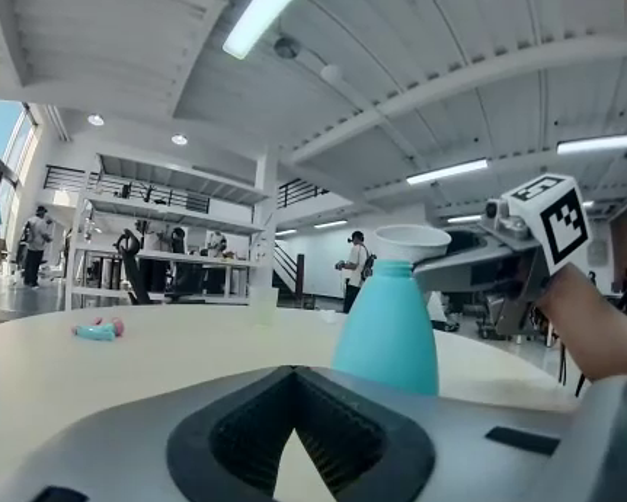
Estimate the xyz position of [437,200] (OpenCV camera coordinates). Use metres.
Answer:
(2.979, -1.232, 4.968)

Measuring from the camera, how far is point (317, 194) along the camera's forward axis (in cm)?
541.7

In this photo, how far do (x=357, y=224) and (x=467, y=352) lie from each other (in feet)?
17.49

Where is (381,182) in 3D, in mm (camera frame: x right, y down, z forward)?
(1418, -1408, 4409)

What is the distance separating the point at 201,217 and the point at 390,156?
119.23 inches

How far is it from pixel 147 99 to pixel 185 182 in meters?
1.23

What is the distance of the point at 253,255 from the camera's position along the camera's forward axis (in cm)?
274.9

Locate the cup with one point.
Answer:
[410, 239]

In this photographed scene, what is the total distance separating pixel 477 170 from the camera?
343.2 centimetres

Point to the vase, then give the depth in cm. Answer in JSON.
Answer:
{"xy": [386, 326], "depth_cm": 12.5}

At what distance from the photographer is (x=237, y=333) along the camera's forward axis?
1.469 ft

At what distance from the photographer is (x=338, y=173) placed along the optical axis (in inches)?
164.16

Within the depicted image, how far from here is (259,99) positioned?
7.503ft

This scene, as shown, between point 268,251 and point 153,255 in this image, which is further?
point 268,251

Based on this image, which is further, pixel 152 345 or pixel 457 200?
pixel 457 200

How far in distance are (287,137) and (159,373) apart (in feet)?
11.21

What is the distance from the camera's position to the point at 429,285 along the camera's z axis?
0.621ft

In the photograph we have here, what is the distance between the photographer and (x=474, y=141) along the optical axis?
105.84 inches

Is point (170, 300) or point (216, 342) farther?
point (170, 300)
